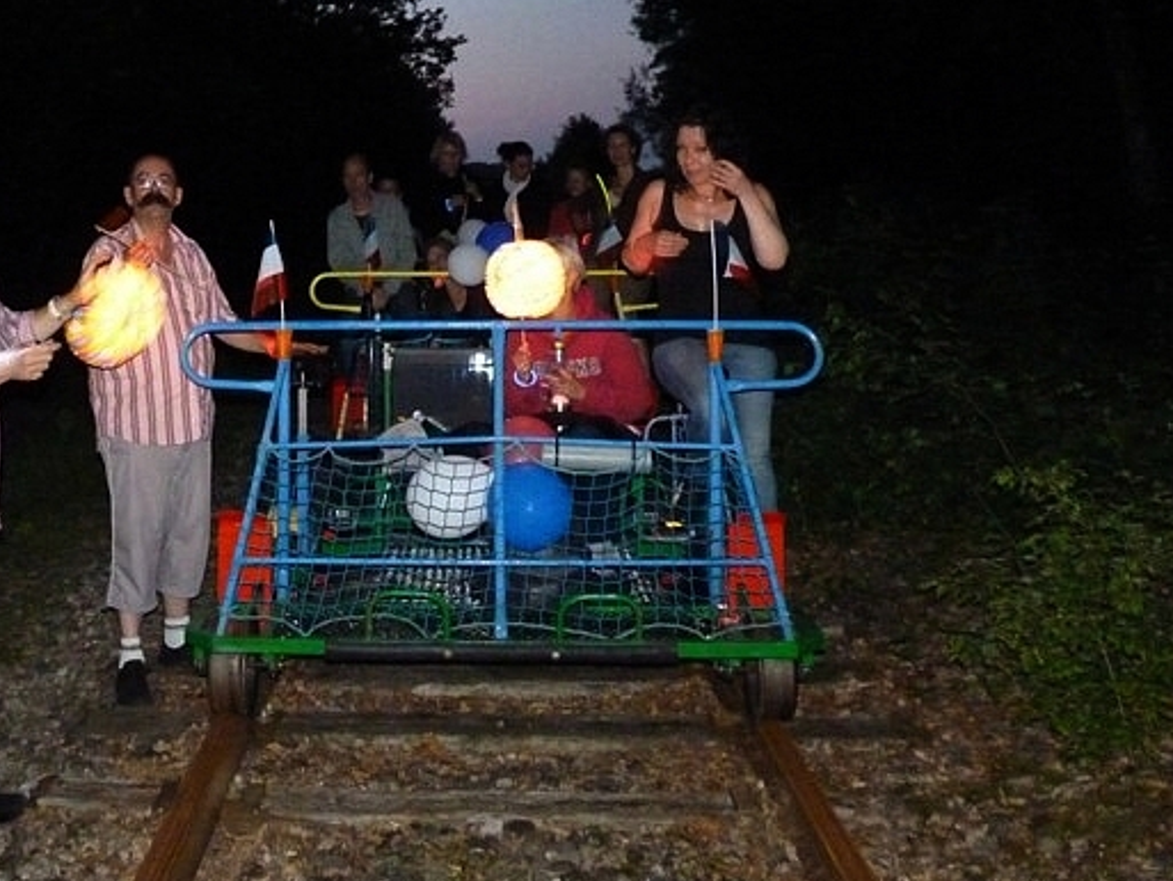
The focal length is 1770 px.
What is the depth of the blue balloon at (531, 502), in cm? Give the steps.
Endpoints: (534, 463), (534, 553)
Real span ≈ 31.9 cm
Span in the image = 553 - 463 = 90 px
Depth = focal length · real span / span in the image = 1770 · 31.9 / 90 = 627.4 cm
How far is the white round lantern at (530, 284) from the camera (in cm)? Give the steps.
Endpoints: (483, 279), (566, 279)
Real span ≈ 29.9 cm
Span in the image = 566 - 483 = 83 px
Depth = focal length · real span / span in the image = 1770 · 29.9 / 83 = 637.6 cm
